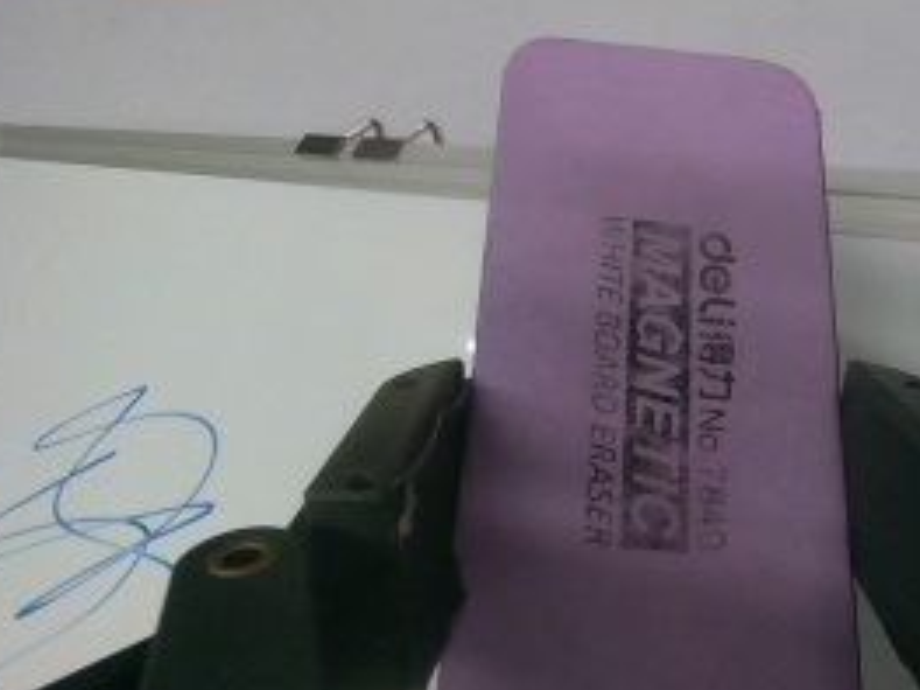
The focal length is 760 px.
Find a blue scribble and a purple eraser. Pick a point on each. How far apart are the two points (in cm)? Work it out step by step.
Blue scribble: pixel (99, 541), depth ≈ 21.1 cm
Purple eraser: pixel (645, 681), depth ≈ 8.4 cm
Difference in the image plane ≈ 14.1 cm
Depth difference = 21.1 − 8.4 = 12.7 cm
Total distance = √(difference in the image plane² + depth difference²) = √(14.1² + 12.7²) = 19.0 cm
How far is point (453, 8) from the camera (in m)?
0.28
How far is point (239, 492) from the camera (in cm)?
20.0
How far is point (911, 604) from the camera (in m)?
0.08
